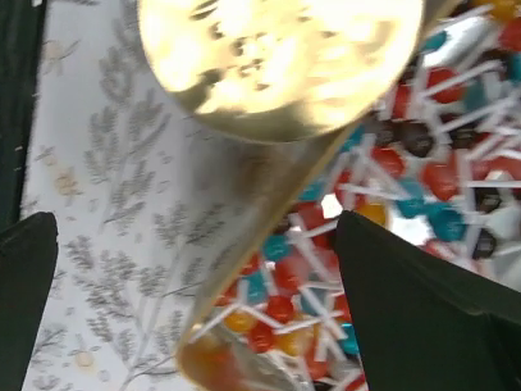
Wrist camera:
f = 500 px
What lateral correction lines the TCP up with the lollipop tin at pixel <475, 160> (centimeters)? No need to be exact. Write numbers in words. Eleven centimetres right.
How far should I advance the hand so its fingertips are level with the lollipop tin at pixel <475, 160> (centimeters)? No need to be exact. Write numbers in words. Four centimetres.
How far off is the gold tin at pixel <208, 359> from the hand's fingertips (centimeters)? No need to be exact. Write numbers in words. Eleven centimetres.
